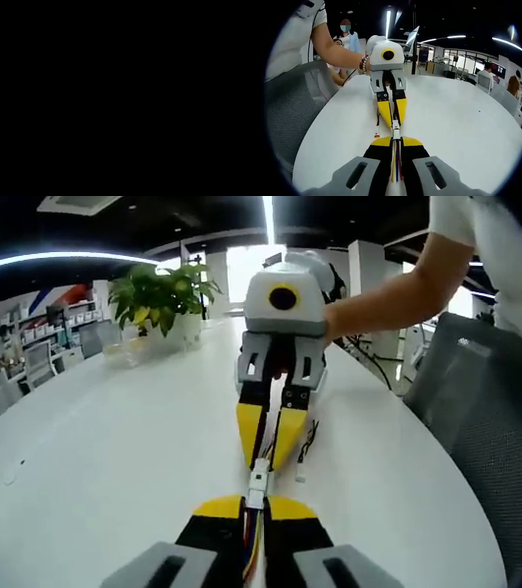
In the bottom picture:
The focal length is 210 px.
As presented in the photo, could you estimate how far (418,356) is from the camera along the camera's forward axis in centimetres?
125.6

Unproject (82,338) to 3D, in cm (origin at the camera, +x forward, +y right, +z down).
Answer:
(173.9, -212.8, -66.8)

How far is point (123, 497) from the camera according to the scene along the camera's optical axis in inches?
5.48

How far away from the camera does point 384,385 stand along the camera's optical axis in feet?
1.110

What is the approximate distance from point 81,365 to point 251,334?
3.207ft

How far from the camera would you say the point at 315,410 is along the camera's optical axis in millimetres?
268

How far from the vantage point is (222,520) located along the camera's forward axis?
78 mm

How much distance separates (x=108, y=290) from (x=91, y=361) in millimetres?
6270

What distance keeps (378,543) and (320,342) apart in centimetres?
18.2

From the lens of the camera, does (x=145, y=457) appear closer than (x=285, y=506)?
No

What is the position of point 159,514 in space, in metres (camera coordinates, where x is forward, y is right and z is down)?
(0.130, -0.081, 0.096)

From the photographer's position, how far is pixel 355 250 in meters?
3.773

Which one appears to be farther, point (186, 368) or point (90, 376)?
point (90, 376)

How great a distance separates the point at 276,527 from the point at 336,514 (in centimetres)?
8.2

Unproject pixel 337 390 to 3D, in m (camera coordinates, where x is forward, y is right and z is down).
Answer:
(0.325, 0.127, -0.004)

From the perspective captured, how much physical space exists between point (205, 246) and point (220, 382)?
237.01 inches

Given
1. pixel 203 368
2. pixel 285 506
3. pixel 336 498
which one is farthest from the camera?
pixel 203 368

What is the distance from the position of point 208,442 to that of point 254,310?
0.143 m

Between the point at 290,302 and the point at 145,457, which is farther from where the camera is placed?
the point at 145,457

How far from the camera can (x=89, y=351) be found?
1.773 meters

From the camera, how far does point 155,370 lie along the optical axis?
47.3 cm

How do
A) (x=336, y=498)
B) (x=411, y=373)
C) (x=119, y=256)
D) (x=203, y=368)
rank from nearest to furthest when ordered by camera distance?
(x=336, y=498) → (x=203, y=368) → (x=411, y=373) → (x=119, y=256)

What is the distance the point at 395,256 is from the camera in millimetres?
3959
